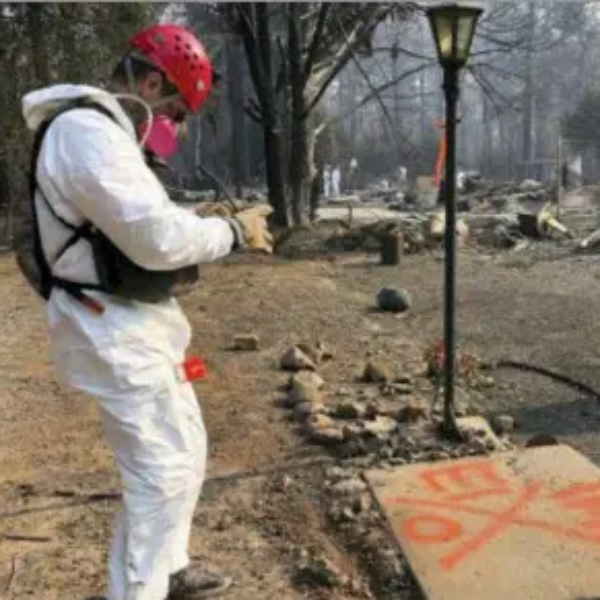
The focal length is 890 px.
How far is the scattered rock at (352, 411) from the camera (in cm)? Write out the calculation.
Endpoints: (335, 410), (365, 410)
True size ~ 18.0 cm
Size in the image = 365 - 335 = 30 px
Depth = focal length * true size / size in the image = 890 * 18.0 / 30 = 534.0 cm
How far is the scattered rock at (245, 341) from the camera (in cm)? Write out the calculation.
Endpoints: (231, 343), (260, 343)
True size ~ 22.4 cm
Size in the image = 260 - 231 = 29 px
Depth = focal length * true size / size in the image = 890 * 22.4 / 29 = 687.4 cm
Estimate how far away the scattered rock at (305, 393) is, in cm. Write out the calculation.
Endpoints: (288, 393), (322, 393)
True size ~ 21.5 cm
Size in the image = 322 - 288 = 34 px
Depth = focal length * true size / size in the image = 890 * 21.5 / 34 = 562.8 cm
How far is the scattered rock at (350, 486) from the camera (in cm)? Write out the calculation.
Endpoints: (331, 488), (366, 485)
True size ~ 16.2 cm
Size in the image = sqrt((366 - 331)**2 + (488 - 485)**2) = 35 px
Depth = focal length * true size / size in the image = 890 * 16.2 / 35 = 411.9 cm
